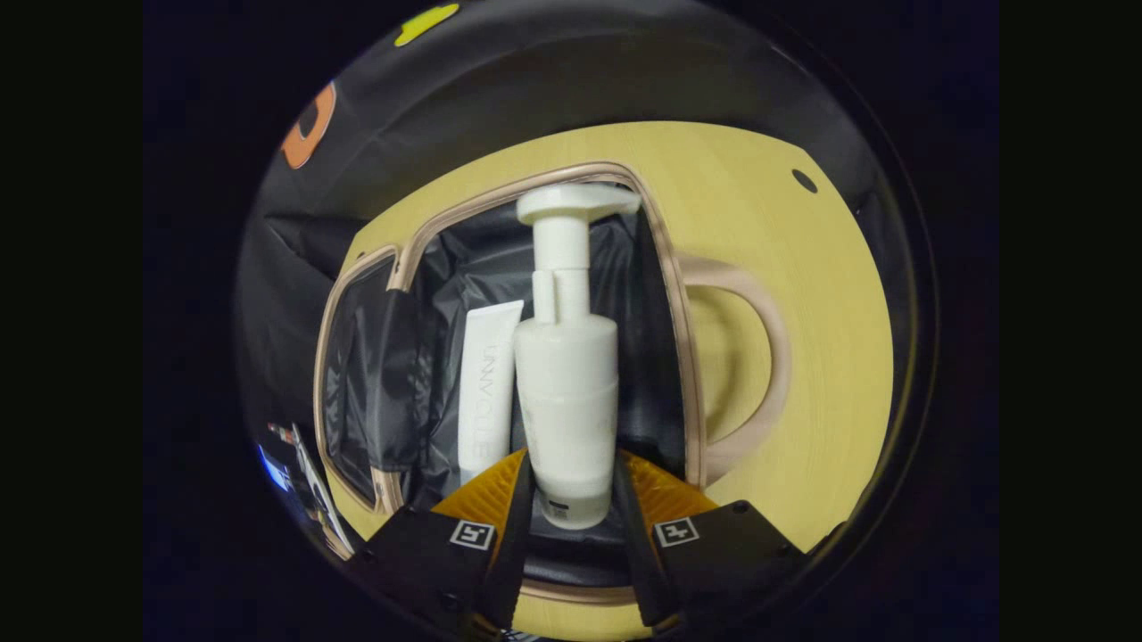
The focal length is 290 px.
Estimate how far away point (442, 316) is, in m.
0.255
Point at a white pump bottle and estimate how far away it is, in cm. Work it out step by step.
Location: (566, 392)
Edge pixels: (513, 349), (617, 360)
Span in pixels = √((617 − 513)² + (360 − 349)²) = 105 px
Real span ≈ 3.8 cm
Distance = focal length × real span ÷ span in pixels = 290 × 3.8 ÷ 105 = 10.5 cm
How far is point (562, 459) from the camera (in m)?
0.113
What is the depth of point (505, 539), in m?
0.075
